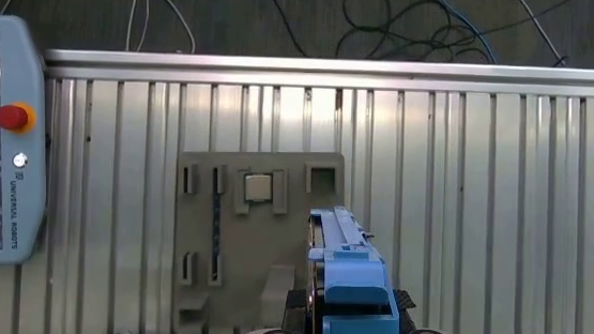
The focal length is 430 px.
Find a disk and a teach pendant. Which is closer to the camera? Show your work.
Disk: pixel (348, 248), depth ≈ 14.4 cm
Teach pendant: pixel (0, 141), depth ≈ 50.0 cm
Comparison: 14.4 < 50.0
Answer: disk
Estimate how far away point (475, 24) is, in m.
1.40
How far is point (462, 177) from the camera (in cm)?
54.8
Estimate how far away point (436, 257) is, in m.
0.54
